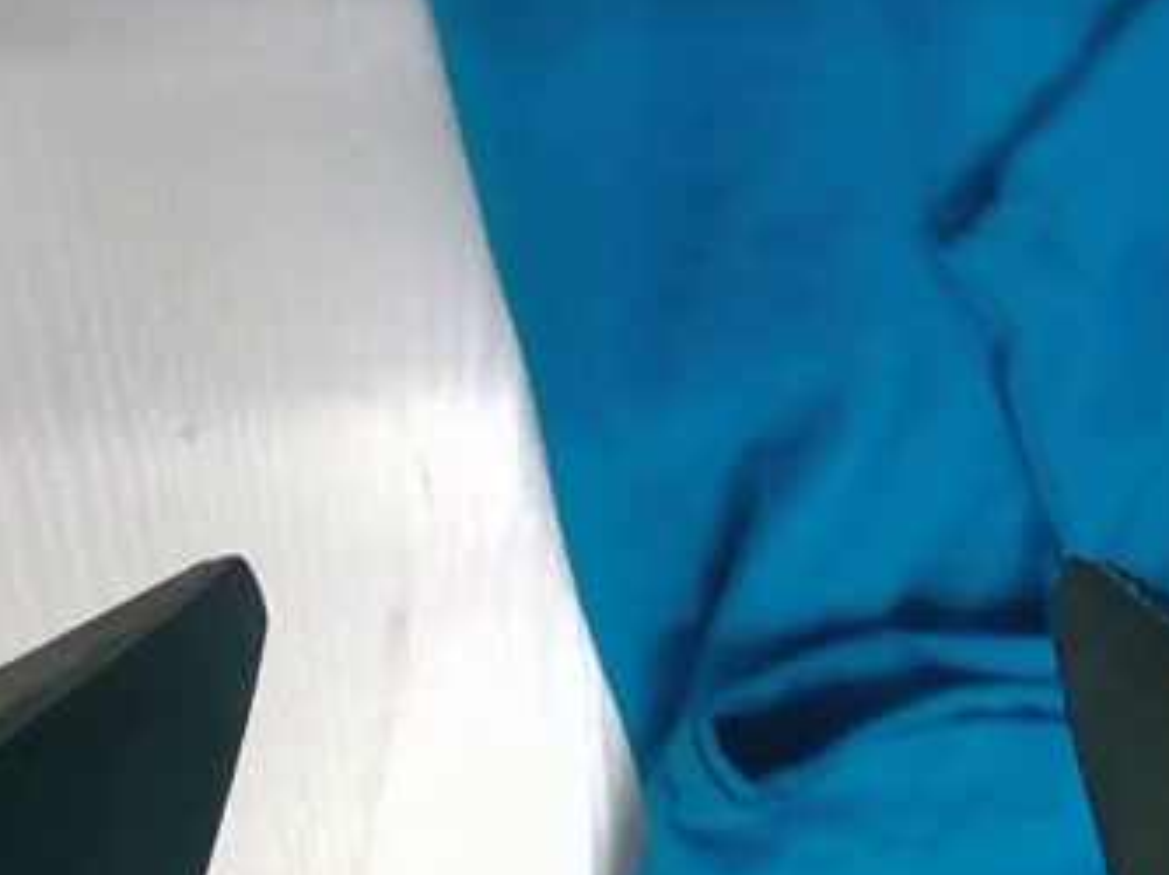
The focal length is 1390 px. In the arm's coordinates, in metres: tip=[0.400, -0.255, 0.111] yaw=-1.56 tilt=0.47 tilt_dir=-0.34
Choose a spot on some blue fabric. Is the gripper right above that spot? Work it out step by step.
Blue fabric: pixel (1065, 43)
Where the gripper would land: (552, 338)
Offset right in the image ≈ 0.079 m
Offset up in the image ≈ 0.045 m
Image right, in the arm's axes = (cos(yaw), sin(yaw)) = (cos(-1.56), sin(-1.56)) = (0.011, -1.000)
Image up, in the arm's axes = (-sin(yaw), cos(yaw)) = (1.000, 0.011)
Move = offset right * image right + offset up * image up = 0.079 * (0.011, -1.000) + 0.045 * (1.000, 0.011) = (0.046, -0.079) m
Goal = tip + move = (0.400, -0.255) + (0.046, -0.079) = (0.446, -0.334) m
Distance to move = sqrt(0.046^2 + (-0.079)^2) = 0.091 m
Lined up (within 0.02 m)? 0.091 >= 0.02, so no
